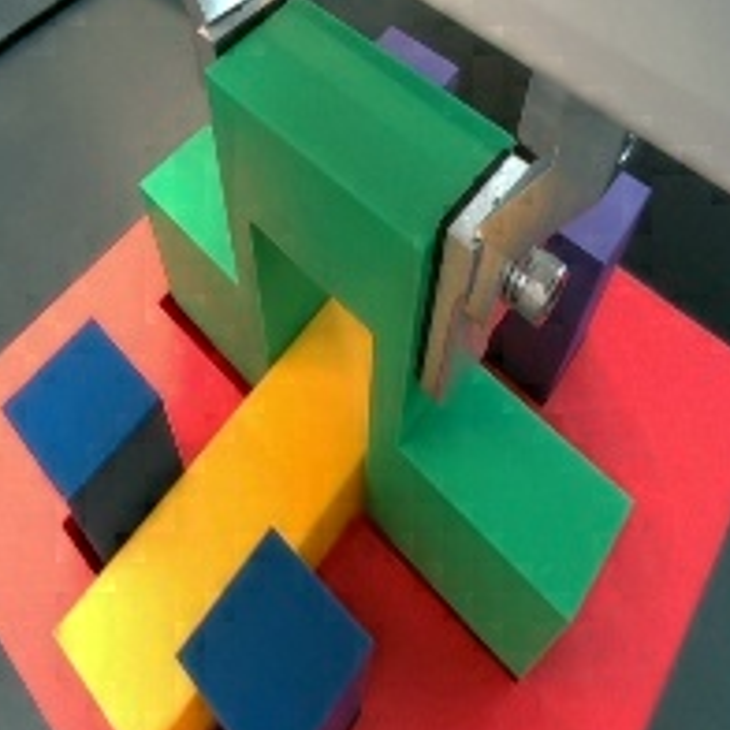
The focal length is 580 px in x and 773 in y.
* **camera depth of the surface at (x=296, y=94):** 12.5 centimeters
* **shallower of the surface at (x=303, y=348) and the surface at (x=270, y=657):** the surface at (x=270, y=657)
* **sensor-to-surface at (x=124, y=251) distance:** 23.7 centimeters
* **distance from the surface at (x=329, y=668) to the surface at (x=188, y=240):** 11.2 centimeters
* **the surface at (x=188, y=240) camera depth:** 18.4 centimeters
